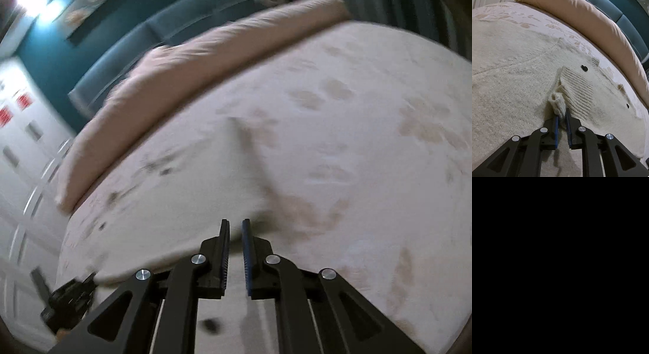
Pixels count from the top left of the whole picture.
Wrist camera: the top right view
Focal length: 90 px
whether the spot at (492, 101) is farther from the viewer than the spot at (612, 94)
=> no
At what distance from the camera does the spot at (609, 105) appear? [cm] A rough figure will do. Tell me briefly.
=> Maybe 19 cm.
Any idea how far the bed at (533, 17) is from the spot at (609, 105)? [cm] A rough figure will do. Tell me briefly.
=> Just about 37 cm.
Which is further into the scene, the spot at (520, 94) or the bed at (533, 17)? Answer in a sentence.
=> The bed at (533, 17) is the more distant one.
